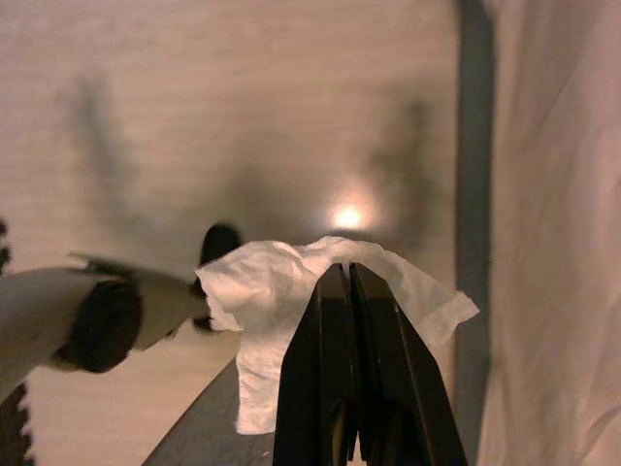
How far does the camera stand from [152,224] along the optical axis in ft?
2.211

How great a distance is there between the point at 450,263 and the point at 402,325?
53.8cm

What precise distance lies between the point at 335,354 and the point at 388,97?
1.926 ft

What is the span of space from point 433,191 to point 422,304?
0.506 meters

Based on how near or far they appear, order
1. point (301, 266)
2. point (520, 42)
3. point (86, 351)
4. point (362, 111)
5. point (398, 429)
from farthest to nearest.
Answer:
point (362, 111)
point (520, 42)
point (86, 351)
point (301, 266)
point (398, 429)

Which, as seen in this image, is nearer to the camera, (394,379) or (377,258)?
(394,379)

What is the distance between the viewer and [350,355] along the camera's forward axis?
72 millimetres

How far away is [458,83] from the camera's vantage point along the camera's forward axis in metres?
0.572

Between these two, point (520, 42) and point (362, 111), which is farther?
point (362, 111)

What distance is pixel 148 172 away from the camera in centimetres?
67.3

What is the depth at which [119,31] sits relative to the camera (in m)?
0.659

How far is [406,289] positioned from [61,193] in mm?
763

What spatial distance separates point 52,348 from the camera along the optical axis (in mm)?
292

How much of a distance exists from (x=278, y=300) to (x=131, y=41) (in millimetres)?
700

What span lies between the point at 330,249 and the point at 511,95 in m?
0.457

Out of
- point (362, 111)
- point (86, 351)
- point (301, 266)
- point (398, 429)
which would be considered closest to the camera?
point (398, 429)

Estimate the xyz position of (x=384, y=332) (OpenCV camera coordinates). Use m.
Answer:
(0.014, 0.020, 0.076)

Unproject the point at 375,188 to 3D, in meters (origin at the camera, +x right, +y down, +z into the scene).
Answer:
(0.099, -0.062, 0.610)

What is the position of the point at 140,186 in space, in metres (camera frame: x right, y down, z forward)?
(-0.299, -0.072, 0.677)

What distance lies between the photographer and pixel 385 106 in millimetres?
603

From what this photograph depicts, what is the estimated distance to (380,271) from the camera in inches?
4.80

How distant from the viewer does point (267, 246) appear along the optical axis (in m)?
0.131

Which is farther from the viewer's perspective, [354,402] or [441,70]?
[441,70]
